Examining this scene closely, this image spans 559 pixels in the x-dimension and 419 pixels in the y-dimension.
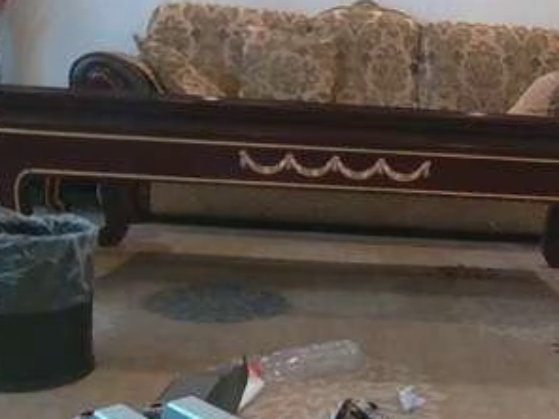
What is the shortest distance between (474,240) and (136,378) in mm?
1857

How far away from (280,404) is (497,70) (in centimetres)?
254.6

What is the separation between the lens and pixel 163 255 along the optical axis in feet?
8.115

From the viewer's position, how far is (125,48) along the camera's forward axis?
3842mm

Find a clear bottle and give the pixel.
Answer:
[306,359]

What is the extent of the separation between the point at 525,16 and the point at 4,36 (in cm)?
263.1

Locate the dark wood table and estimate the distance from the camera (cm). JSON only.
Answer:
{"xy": [323, 151], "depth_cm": 177.7}

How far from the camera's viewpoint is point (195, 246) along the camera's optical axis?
2640 mm

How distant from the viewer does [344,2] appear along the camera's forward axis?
375.3 centimetres

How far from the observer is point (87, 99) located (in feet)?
5.871

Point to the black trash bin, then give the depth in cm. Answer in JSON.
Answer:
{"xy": [21, 295], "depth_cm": 129.0}

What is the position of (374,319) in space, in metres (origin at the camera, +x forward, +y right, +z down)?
(1.788, 0.234, 0.269)

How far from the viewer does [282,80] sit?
334.7 cm

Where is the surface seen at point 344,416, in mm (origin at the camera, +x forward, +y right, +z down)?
(1099, 98, 308)

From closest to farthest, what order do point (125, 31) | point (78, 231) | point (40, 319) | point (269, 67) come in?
1. point (40, 319)
2. point (78, 231)
3. point (269, 67)
4. point (125, 31)

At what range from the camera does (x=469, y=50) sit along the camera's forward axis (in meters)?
3.402

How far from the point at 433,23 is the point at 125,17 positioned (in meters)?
1.549

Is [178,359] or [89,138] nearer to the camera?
[178,359]

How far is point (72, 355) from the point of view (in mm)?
1362

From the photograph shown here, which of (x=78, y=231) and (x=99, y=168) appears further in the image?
(x=99, y=168)
